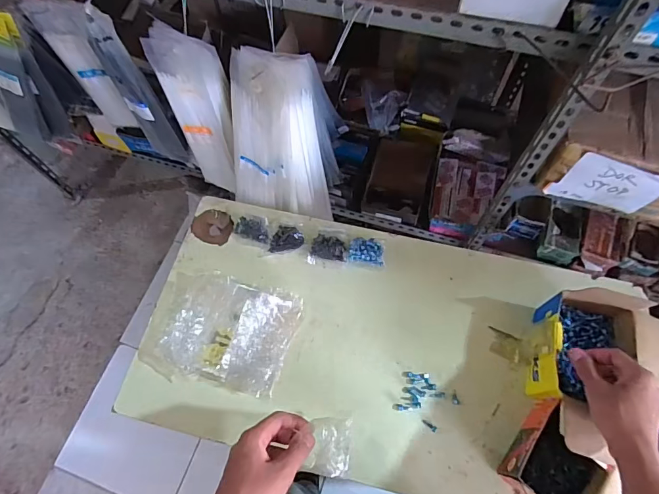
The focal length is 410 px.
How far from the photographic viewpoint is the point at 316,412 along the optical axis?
64.1 cm

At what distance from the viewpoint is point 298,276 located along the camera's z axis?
28.31 inches

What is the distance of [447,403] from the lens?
625 millimetres

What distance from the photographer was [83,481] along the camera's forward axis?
1274 millimetres

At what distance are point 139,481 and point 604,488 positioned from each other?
4.238 feet

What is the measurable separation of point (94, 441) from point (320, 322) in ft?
3.588

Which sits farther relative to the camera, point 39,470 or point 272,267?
point 39,470

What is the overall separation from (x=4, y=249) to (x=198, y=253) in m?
1.344

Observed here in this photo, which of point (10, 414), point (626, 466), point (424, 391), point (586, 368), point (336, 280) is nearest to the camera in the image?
point (626, 466)

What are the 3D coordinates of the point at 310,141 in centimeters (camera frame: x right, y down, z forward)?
(-3.2, -17.6, 69.1)

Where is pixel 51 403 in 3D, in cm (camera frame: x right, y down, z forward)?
(-91.1, 51.2, 135.6)

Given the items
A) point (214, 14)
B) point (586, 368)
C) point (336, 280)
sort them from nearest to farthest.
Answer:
point (586, 368)
point (336, 280)
point (214, 14)

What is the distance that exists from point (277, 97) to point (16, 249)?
152.1 cm

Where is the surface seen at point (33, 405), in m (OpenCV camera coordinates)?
(-0.968, 0.518, 1.351)

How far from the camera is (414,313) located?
2.262 feet

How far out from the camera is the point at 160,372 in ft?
2.125

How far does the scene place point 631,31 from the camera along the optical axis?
1.471 ft

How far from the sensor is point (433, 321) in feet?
2.241

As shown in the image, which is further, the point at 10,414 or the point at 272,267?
the point at 10,414

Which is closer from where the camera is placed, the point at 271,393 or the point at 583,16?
the point at 583,16

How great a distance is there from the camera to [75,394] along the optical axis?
1374 millimetres

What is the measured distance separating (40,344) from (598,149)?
65.61 inches

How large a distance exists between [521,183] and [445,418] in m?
0.411
